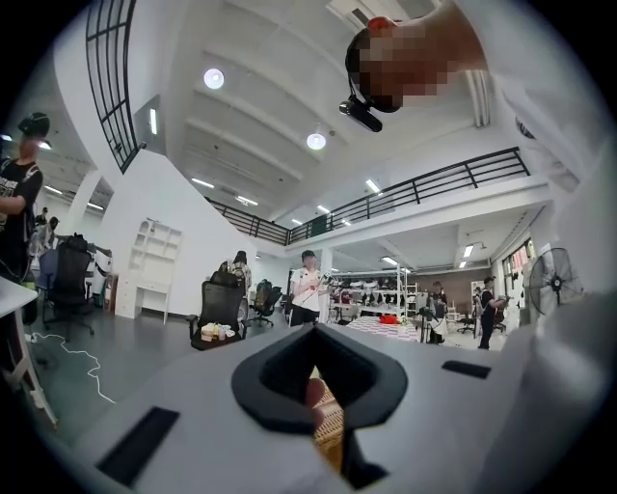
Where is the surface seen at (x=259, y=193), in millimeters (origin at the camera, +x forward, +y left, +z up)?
(7529, 2745, 2973)

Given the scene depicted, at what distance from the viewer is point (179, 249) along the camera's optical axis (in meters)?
2.64

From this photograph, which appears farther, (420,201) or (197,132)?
(197,132)

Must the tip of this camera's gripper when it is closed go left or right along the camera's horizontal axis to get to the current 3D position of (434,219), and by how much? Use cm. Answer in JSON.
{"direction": "right", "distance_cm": 245.5}

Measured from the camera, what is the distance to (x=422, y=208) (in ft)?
8.12

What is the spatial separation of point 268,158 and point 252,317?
19.813 feet

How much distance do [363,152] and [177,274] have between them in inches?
247.12

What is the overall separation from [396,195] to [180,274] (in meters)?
5.51

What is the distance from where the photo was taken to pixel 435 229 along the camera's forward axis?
249.0 centimetres

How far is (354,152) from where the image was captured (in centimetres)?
449.5

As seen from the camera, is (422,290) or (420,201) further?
(422,290)

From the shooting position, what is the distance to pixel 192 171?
5.73 m

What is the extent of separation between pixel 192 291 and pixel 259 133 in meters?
5.65

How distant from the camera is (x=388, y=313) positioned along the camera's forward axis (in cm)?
262.4

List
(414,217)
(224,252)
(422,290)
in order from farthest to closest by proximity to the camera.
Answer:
1. (422,290)
2. (224,252)
3. (414,217)

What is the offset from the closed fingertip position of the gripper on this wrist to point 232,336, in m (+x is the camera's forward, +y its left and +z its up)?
(1.310, 0.898, -0.983)

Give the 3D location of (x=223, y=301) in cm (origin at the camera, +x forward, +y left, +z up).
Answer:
(166.2, 112.0, -70.6)

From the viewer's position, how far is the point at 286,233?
6544mm

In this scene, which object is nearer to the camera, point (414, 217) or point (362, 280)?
point (414, 217)

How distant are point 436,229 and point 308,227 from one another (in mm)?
4142

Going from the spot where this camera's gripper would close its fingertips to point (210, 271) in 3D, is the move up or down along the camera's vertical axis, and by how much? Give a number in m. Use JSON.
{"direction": "down", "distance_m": 0.541}

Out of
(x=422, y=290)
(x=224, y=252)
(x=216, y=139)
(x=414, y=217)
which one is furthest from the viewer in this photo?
(x=422, y=290)

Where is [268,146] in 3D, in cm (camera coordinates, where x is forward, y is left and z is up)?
(503.1, 164.4, 405.5)

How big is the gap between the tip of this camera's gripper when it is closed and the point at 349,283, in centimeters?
393.7

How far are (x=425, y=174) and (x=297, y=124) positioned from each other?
429.5 centimetres

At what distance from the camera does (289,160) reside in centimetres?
569.2

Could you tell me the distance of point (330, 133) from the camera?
4.01m
